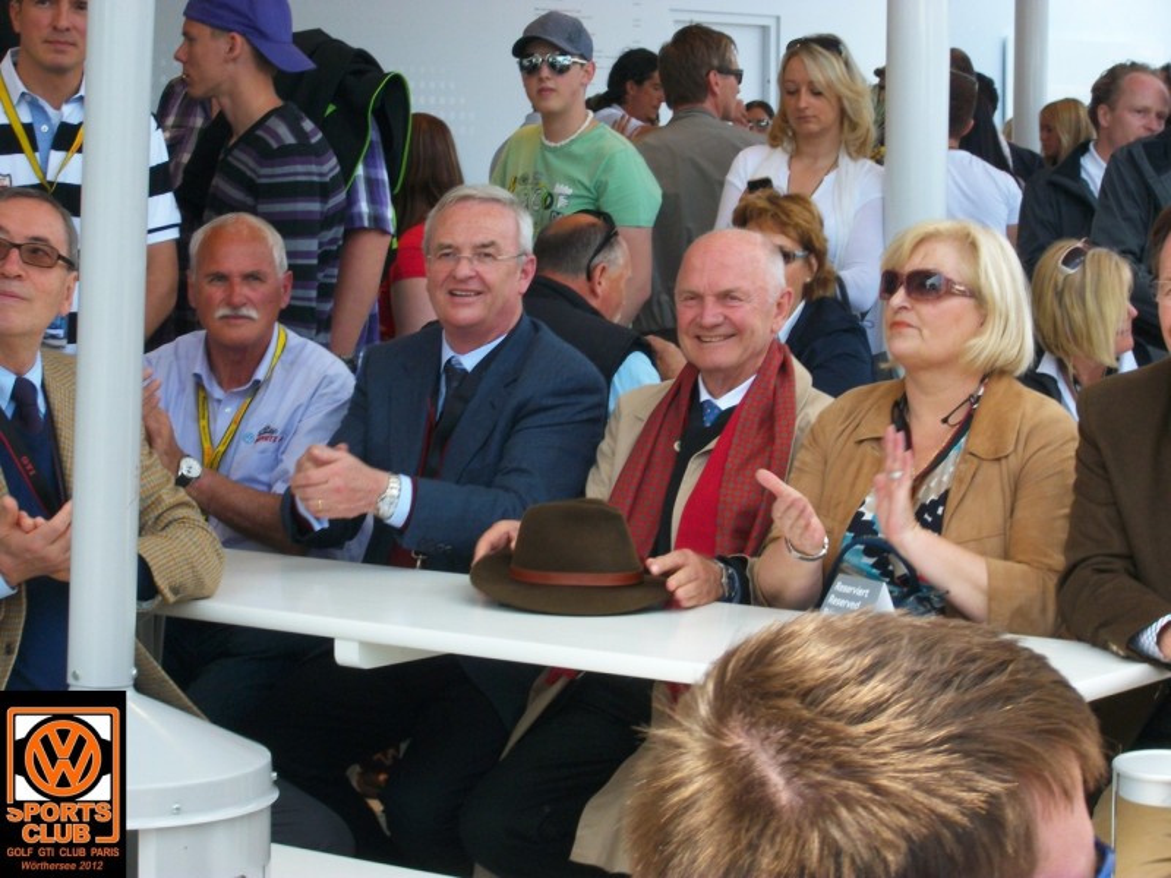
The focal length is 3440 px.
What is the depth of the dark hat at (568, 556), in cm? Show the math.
Opposite edges: (471, 583), (664, 584)
True size ≈ 29.1 cm
Size in the image = √((664 − 471)² + (584 − 583)²) = 193 px
Depth = focal length × true size ÷ size in the image = 3440 × 29.1 ÷ 193 = 518.7 cm
